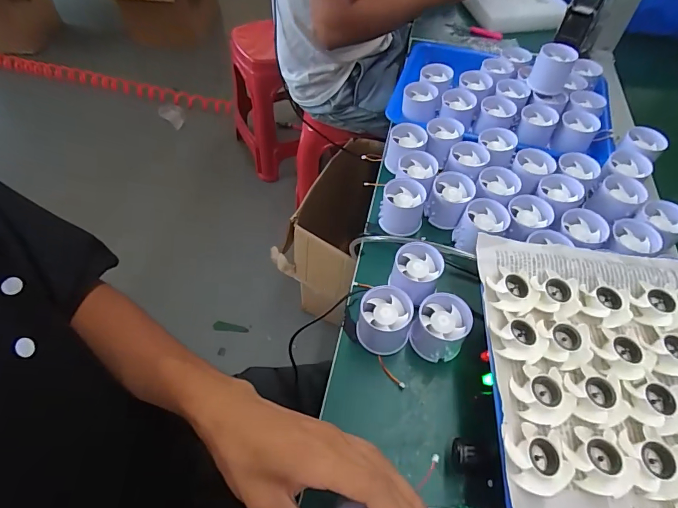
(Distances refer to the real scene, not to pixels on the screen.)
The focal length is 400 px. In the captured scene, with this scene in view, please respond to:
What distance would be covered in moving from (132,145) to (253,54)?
115.6cm

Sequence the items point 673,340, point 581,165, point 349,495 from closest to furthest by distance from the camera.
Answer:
point 349,495, point 673,340, point 581,165

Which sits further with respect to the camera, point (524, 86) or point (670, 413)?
point (524, 86)

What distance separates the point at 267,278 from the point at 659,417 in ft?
7.157

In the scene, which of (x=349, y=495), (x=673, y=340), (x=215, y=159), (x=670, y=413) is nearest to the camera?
(x=349, y=495)

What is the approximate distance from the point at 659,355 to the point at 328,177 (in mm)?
887

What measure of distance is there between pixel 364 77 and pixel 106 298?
0.806 meters

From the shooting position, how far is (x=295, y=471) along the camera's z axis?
24.3 centimetres

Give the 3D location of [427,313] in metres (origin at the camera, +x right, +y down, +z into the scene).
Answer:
(0.092, 0.061, 0.409)

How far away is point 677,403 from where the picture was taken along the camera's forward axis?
286 millimetres

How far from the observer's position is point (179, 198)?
7.494 ft

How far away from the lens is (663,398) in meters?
0.292

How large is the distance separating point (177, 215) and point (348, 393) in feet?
7.097

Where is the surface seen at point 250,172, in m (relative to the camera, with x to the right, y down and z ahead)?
(-0.473, -0.435, 2.144)

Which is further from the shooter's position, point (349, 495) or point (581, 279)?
point (581, 279)

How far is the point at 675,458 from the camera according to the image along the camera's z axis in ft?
0.862

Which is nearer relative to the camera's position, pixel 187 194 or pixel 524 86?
pixel 524 86

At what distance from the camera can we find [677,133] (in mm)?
1125

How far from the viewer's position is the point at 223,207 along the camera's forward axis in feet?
7.447

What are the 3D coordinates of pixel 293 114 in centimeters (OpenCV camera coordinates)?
(-20.0, -61.1, 175.6)

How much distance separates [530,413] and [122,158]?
2.398 m

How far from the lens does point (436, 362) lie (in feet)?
1.349

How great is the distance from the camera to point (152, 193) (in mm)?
2289
